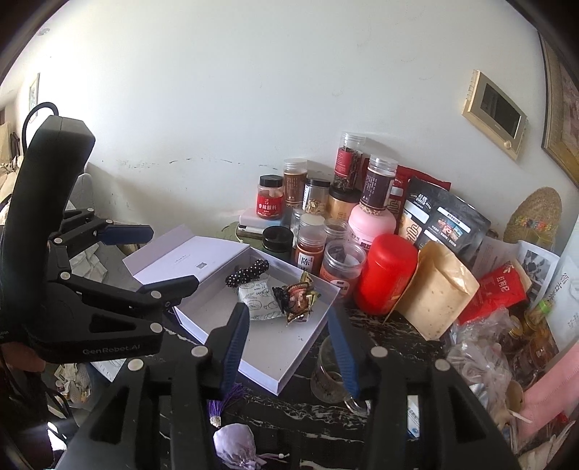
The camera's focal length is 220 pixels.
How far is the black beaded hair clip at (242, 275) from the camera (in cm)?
44.0
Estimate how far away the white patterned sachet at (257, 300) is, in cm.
41.4
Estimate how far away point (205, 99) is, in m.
0.48
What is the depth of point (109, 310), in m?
0.08
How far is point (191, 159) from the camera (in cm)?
59.6
